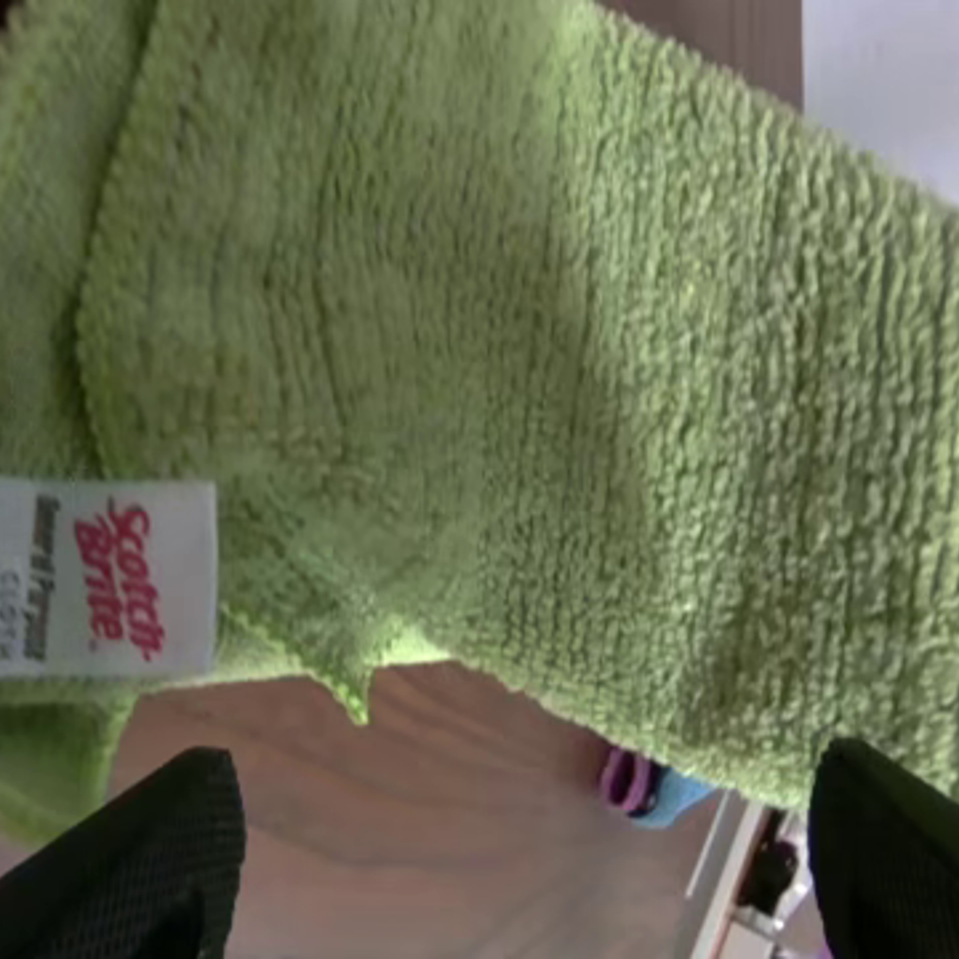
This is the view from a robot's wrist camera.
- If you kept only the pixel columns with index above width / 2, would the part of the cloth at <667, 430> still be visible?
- Yes
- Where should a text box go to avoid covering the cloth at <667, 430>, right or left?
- Left
